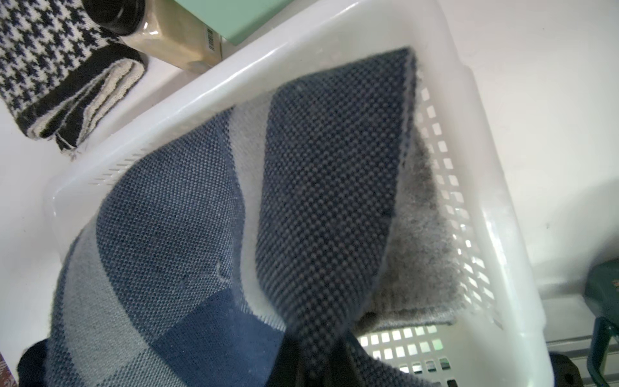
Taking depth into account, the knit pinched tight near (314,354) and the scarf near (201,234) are 3.8 in apart.
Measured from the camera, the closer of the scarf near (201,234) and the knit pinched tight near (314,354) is the knit pinched tight.
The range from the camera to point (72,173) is 7.5 in.
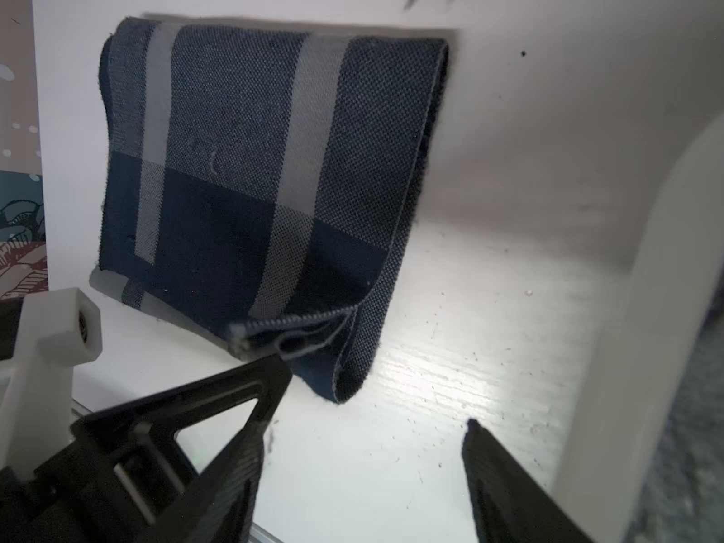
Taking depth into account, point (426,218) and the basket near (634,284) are 4.2 in apart.
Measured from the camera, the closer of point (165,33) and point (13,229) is point (165,33).
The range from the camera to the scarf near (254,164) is 8.2 in.
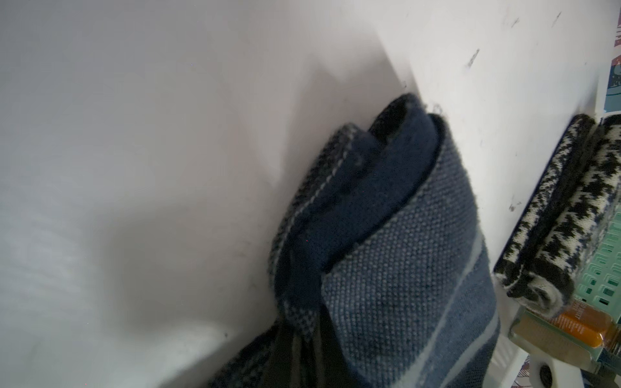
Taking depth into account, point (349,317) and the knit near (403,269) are 1.0 in apart.
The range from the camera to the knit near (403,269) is 3.3 in.
